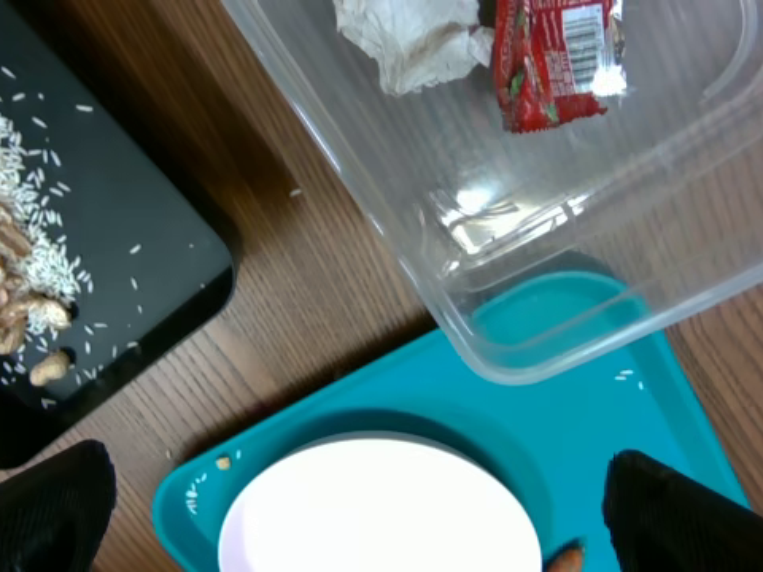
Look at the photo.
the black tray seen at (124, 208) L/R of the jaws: left
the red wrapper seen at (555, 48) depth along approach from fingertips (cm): 14.9
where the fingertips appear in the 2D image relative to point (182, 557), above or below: above
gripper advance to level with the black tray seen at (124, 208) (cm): 17.3
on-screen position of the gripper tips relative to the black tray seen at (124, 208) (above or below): below
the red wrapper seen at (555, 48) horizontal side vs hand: right
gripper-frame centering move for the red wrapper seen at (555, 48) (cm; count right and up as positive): 7.6, 6.8
